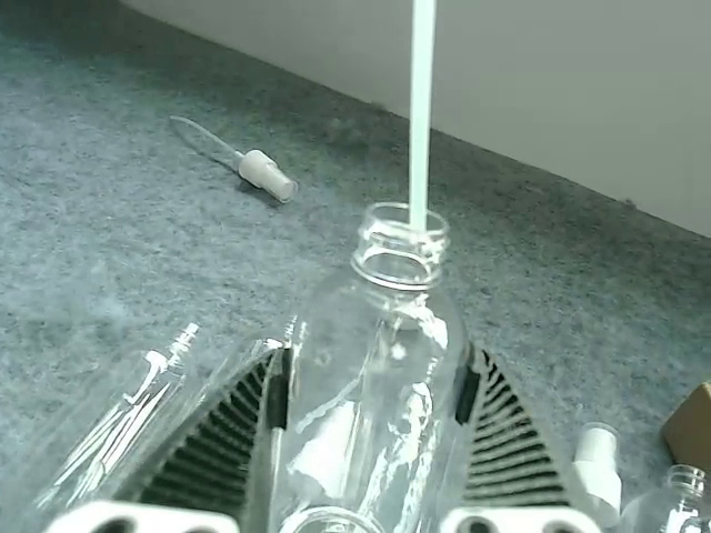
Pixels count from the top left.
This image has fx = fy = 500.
Looking at the surface at (50, 512) and the surface at (142, 107), what sits nearer the lens is the surface at (50, 512).
Weighing the surface at (557, 338) against the surface at (344, 410) for camera distance, the nearer is the surface at (344, 410).
The surface at (387, 124) sits 47.6 cm from the camera.
As for the surface at (252, 281) and the surface at (647, 97), the farther away is the surface at (647, 97).
The 3D distance between the surface at (252, 281) and the surface at (344, 410) comes to 17.9 cm.
In the real scene, the surface at (647, 97) and the surface at (387, 124) are separated by 21.6 cm, point to point.
A straight line from the surface at (50, 512) to the surface at (142, 107) would be 34.2 cm long.
